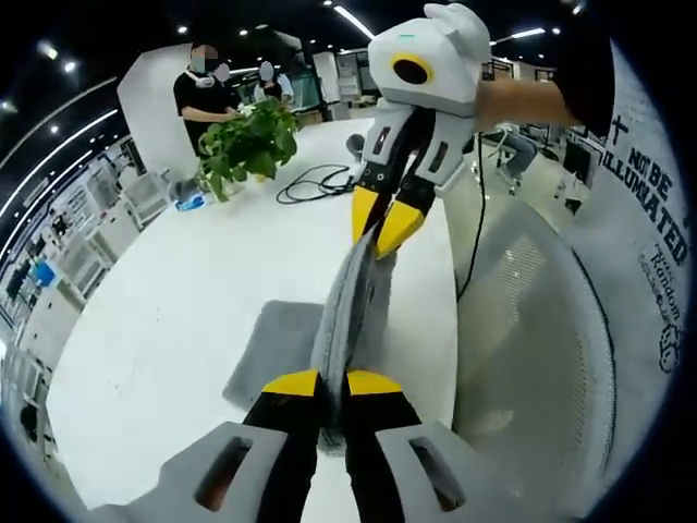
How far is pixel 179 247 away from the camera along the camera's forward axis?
1.907ft

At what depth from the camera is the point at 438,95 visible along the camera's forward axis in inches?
4.58

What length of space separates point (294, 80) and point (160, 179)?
1.967m

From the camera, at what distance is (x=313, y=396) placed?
0.081m

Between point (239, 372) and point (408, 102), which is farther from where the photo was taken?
point (239, 372)

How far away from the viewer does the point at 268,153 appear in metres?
0.574

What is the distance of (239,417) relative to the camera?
9.56 inches

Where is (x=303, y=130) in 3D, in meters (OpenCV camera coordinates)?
(-0.268, -0.945, 1.407)

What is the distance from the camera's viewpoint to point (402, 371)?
0.884 feet

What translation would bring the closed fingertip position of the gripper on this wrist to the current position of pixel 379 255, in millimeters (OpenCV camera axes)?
(30, -58, 44)

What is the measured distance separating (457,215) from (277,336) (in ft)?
6.523

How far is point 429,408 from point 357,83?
720.6 centimetres

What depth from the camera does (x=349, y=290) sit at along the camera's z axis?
141 millimetres

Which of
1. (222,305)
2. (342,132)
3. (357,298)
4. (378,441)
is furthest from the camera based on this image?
(342,132)

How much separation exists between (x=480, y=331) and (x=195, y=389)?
442mm

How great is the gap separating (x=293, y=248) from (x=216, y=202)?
50.3 centimetres

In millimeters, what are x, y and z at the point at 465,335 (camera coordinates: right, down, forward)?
(182, 102, 293)

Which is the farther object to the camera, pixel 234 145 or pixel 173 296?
pixel 234 145

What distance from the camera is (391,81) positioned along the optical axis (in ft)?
0.415

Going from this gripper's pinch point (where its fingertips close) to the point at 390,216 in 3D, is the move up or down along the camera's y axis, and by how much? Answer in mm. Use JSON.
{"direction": "up", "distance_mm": 85}

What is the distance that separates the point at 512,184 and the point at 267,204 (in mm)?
2739

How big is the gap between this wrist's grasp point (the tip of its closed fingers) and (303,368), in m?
0.195

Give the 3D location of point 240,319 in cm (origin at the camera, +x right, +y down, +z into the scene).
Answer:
(-17.5, 9.4, 36.5)

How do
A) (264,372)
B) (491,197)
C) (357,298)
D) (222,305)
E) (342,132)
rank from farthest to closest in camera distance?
(491,197), (342,132), (222,305), (264,372), (357,298)

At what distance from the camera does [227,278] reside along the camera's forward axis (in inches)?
17.54

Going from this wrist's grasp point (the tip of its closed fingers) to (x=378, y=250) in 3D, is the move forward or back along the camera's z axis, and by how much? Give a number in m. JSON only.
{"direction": "forward", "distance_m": 0.043}
